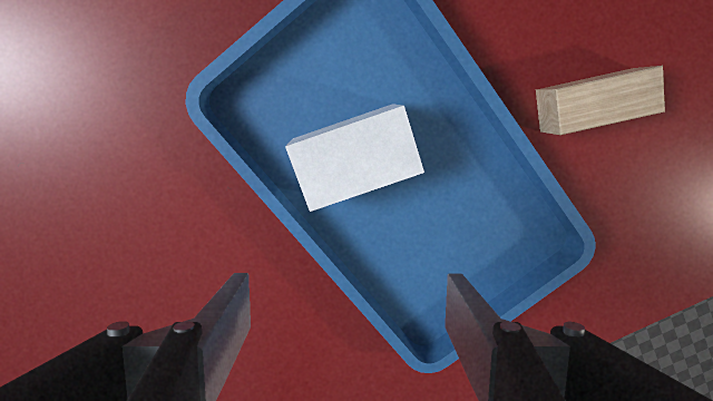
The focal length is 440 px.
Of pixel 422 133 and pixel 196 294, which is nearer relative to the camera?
pixel 422 133

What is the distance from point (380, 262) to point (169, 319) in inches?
6.15

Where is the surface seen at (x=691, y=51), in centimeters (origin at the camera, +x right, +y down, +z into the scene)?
(22.2, -9.8, 29.0)

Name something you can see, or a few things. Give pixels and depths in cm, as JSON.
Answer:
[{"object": "tray", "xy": [414, 222], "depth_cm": 30.4}, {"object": "block", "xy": [354, 156], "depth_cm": 24.4}]

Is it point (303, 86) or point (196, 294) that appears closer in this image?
point (303, 86)

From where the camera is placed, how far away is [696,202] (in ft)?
1.035

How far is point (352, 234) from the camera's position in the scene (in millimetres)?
304

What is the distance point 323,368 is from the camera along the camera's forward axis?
0.330 meters

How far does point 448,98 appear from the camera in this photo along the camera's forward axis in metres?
0.286

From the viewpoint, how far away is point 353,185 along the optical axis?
248 millimetres

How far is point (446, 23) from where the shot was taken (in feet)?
0.832

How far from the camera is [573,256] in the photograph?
0.299 meters

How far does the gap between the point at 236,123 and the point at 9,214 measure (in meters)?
0.164

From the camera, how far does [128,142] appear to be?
0.285 m

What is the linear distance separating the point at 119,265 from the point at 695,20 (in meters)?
0.418

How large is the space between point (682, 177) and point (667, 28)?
0.103m

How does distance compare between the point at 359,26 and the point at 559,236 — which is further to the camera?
the point at 559,236

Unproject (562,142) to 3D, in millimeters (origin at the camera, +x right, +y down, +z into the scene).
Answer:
(140, -40, 300)
